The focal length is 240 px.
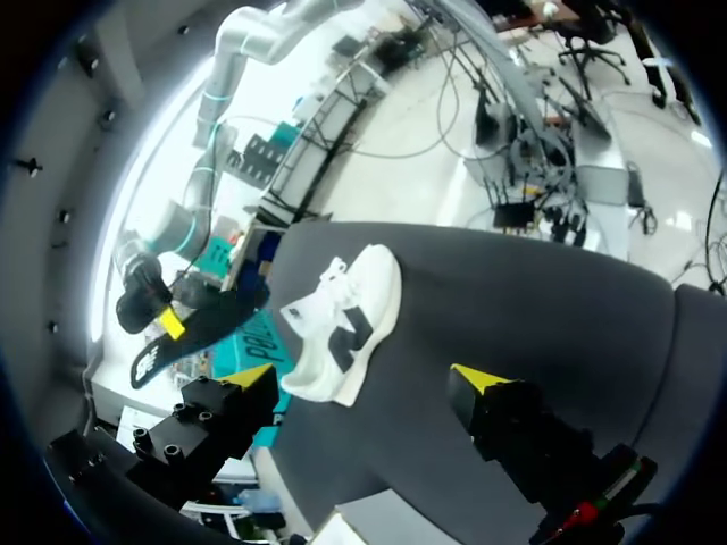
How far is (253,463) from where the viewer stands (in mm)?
2178

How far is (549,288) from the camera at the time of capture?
21.4 cm

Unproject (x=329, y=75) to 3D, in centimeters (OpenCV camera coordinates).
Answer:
(-51.3, -301.9, 259.5)

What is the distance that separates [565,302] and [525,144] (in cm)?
92.1

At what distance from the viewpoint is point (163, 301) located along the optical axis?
0.263 m

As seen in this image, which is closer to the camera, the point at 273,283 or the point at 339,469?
the point at 339,469

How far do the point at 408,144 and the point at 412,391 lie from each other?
2243 millimetres

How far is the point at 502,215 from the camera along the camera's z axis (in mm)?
936

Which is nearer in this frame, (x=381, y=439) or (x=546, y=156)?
(x=381, y=439)

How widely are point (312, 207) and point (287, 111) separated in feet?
4.803

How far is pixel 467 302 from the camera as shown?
0.967 ft

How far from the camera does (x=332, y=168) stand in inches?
126.16

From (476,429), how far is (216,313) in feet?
0.990

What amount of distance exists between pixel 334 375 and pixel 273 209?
10.208ft

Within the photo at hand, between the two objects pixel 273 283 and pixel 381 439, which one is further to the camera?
pixel 273 283

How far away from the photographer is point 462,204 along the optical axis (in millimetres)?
1322

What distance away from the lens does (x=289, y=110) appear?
260.7 cm

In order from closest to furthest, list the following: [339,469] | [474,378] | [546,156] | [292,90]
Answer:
[474,378] → [339,469] → [546,156] → [292,90]

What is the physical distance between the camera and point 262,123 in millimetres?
2466

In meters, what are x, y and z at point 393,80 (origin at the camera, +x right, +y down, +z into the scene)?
(0.482, -3.284, 2.948)

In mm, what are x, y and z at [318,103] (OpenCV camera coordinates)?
(-632, -2410, 2633)

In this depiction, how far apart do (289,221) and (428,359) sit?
3193 mm

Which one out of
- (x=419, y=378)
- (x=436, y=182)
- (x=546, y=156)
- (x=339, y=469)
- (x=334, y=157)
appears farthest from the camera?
(x=334, y=157)
